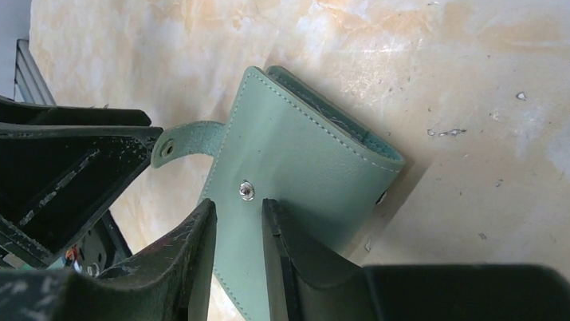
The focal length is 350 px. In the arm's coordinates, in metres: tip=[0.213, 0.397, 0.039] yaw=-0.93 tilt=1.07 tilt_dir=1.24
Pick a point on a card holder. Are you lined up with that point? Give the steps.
Card holder: pixel (294, 155)
Going straight down, the gripper lands at: (256, 201)
Gap right in the picture ≈ 0.021 m
Gap up in the picture ≈ 0.022 m
Picture right, in the arm's axes = (cos(yaw), sin(yaw)) = (cos(-0.93), sin(-0.93)) = (0.598, -0.802)
Picture up, in the arm's axes = (-sin(yaw), cos(yaw)) = (0.802, 0.598)
Move = gap right × picture right + gap up × picture up = 0.021 × (0.598, -0.802) + 0.022 × (0.802, 0.598) = (0.030, -0.004) m
Target = tip + move = (0.213, 0.397) + (0.030, -0.004) = (0.243, 0.393) m
Distance to move = √(0.030² + (-0.004)²) = 0.030 m
Lined up (within 0.02 m)? 0.030 ≥ 0.02, so no
